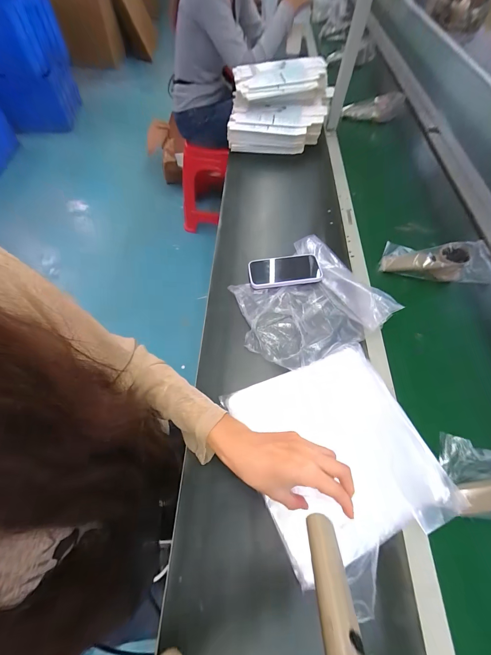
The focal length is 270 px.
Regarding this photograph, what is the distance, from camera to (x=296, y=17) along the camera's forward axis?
942 millimetres

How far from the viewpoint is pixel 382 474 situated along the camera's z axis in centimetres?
38.0

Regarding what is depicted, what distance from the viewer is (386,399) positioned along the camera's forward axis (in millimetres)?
424

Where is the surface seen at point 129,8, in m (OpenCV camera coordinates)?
(-0.647, -1.785, 1.533)

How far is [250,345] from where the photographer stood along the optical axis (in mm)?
505

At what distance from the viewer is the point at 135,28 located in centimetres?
159.5

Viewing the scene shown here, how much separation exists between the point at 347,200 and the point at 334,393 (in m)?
0.540

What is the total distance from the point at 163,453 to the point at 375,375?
0.336 meters

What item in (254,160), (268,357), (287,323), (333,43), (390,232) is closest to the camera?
(268,357)

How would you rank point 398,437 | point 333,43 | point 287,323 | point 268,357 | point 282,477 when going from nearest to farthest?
point 282,477 < point 398,437 < point 268,357 < point 287,323 < point 333,43

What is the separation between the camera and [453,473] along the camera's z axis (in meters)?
0.392

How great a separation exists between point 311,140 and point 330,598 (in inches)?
37.42

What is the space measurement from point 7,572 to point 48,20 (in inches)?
89.01

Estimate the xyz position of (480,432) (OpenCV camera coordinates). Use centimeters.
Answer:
(36.5, 16.3, 42.5)

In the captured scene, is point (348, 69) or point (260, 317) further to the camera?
point (348, 69)

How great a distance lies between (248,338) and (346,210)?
0.442m

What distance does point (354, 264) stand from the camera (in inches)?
23.95

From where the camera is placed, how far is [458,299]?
56.7 centimetres

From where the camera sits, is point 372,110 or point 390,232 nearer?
point 390,232

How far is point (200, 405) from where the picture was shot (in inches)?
13.94

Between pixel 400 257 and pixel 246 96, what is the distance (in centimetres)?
63.1

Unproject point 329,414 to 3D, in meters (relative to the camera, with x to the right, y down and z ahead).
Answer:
(0.133, 0.138, 0.434)

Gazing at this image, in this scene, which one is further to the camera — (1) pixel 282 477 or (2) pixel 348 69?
(2) pixel 348 69
